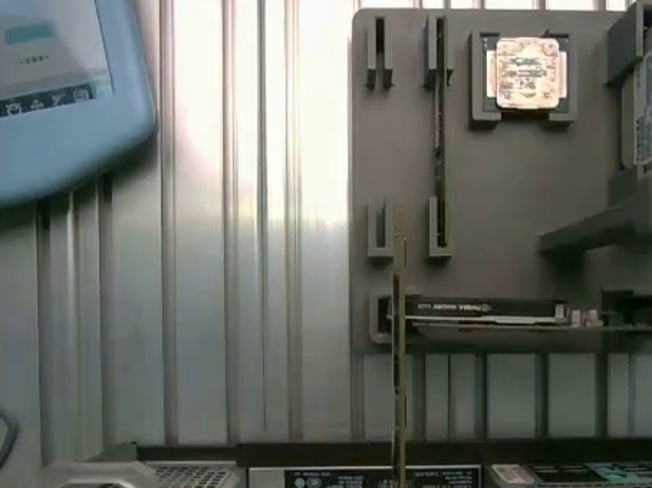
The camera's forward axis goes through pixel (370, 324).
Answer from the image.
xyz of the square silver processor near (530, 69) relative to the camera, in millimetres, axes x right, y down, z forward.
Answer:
(97, -154, 340)
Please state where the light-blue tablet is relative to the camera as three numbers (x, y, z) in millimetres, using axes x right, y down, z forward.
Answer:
(-193, -133, 319)
